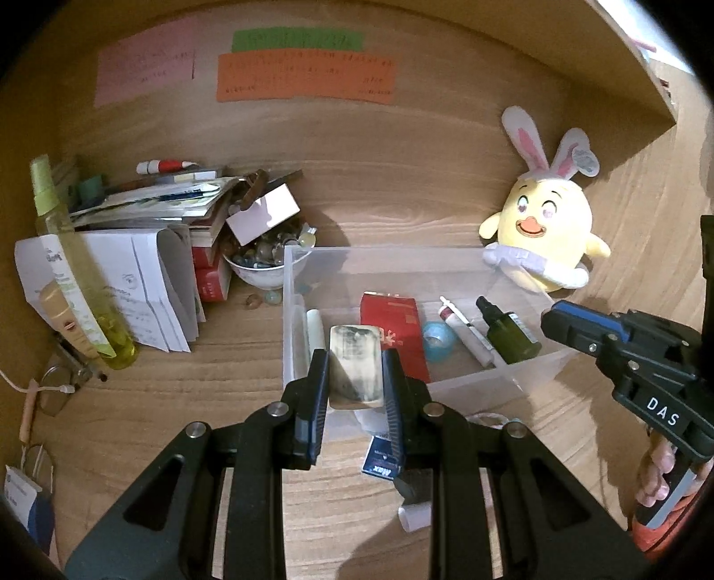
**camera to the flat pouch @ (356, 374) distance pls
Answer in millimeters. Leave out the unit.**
122

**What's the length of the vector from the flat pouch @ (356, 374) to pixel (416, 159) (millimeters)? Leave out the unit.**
308

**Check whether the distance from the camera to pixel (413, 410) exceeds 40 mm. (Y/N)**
Y

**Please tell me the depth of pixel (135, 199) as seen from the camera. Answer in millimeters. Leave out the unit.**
180

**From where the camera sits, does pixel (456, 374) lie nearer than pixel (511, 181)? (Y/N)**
Y

